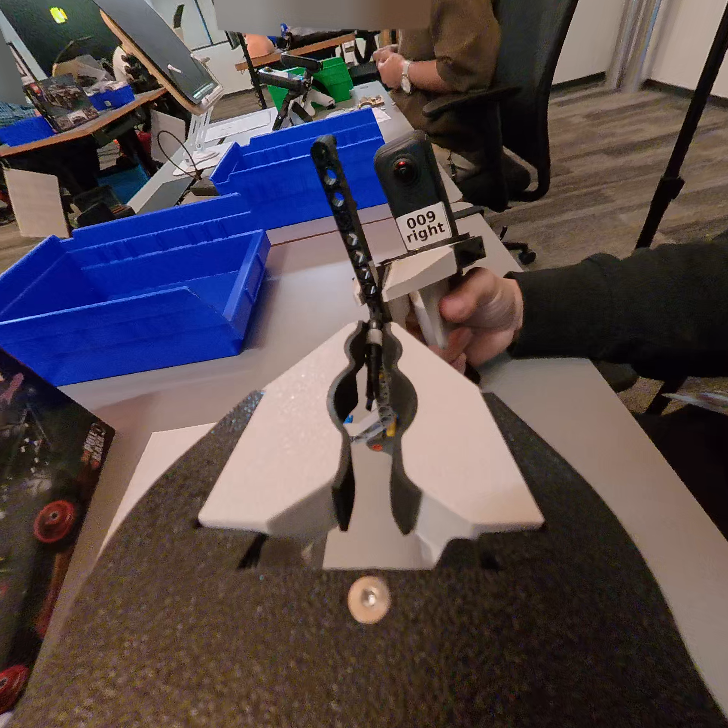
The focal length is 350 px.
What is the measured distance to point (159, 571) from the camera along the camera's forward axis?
5.8 cm

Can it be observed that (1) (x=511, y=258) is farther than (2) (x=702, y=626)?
Yes

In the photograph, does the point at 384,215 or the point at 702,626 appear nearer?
the point at 702,626

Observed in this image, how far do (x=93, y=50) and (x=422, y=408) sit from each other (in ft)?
23.57

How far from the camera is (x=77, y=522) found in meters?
0.29

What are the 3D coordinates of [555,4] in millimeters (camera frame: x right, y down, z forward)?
(464, -868, 820)

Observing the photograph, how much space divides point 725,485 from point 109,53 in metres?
7.14

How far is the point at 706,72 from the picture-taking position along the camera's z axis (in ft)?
1.96

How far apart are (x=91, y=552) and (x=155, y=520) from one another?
293 millimetres

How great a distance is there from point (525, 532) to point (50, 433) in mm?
361

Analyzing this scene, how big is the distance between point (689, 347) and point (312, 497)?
0.34 meters

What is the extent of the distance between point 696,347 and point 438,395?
1.004 feet

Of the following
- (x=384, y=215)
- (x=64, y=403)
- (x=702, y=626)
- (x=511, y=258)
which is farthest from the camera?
(x=384, y=215)

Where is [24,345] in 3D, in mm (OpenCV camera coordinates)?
(-349, -19, 366)

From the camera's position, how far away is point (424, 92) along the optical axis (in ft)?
3.34

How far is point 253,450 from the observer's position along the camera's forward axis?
0.260 feet

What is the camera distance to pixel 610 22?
2757 millimetres

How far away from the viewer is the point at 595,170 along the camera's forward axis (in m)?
2.04

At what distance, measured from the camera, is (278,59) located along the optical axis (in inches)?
83.06

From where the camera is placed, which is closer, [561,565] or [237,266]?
[561,565]

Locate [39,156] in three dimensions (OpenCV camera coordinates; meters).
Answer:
(-2.268, -1.456, 2.476)

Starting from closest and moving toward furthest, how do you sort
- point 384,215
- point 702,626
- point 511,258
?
point 702,626 → point 511,258 → point 384,215

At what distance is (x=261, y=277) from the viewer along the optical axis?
1.462 ft
